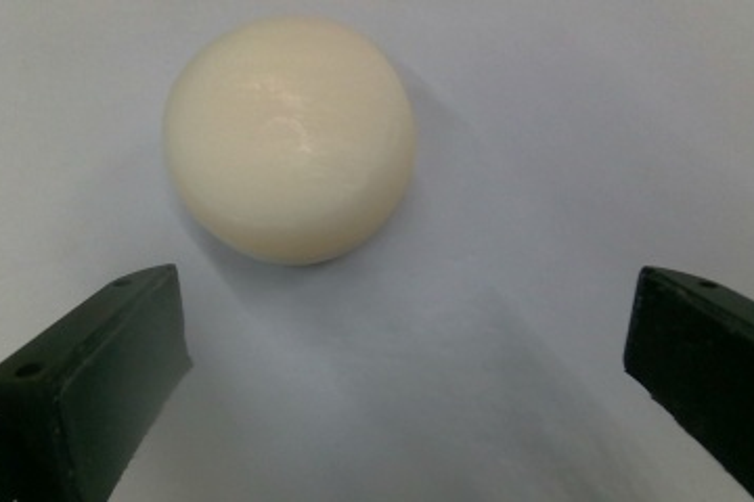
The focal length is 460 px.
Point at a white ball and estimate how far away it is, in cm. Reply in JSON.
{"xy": [290, 120], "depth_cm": 11.2}
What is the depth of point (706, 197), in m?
0.14
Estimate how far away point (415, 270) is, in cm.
13.9
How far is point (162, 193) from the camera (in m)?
0.15
